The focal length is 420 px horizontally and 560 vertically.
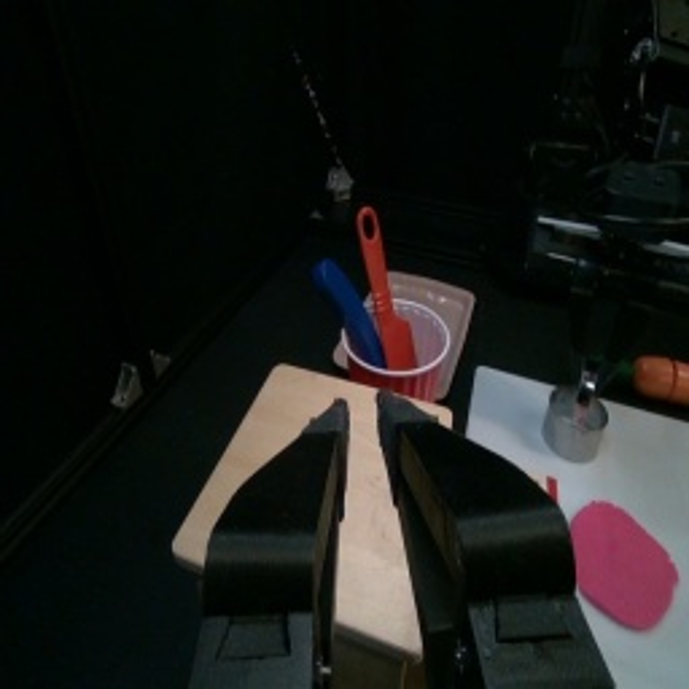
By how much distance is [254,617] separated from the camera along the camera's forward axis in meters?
0.067

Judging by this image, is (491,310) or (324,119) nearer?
(491,310)

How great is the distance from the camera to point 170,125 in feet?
1.588

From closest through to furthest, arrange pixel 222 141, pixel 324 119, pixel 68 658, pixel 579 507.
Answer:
1. pixel 68 658
2. pixel 579 507
3. pixel 222 141
4. pixel 324 119

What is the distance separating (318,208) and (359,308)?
1.546ft

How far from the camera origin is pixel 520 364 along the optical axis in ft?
1.728

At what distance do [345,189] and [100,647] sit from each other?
72.3 centimetres

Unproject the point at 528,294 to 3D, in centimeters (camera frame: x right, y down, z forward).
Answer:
(28.0, -5.8, 63.6)

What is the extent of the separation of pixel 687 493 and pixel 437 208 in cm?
56.6

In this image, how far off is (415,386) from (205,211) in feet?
1.157

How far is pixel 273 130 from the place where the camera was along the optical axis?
66.7 centimetres

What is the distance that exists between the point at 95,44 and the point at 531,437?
1.699 feet

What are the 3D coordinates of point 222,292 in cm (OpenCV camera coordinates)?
(-17.8, -5.9, 61.2)

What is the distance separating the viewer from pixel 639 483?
0.399 metres

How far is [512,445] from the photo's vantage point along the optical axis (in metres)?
0.435

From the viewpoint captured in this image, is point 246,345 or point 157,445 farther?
point 246,345

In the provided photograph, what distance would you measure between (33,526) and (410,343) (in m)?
0.378

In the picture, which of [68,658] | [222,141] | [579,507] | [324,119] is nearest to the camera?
[68,658]

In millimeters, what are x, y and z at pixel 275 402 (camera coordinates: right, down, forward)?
(-53, 33, 326)

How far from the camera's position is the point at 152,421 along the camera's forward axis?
47.7 centimetres

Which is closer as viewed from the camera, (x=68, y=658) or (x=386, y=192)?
(x=68, y=658)

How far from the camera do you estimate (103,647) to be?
12.52 inches

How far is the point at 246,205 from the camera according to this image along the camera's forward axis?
633 millimetres
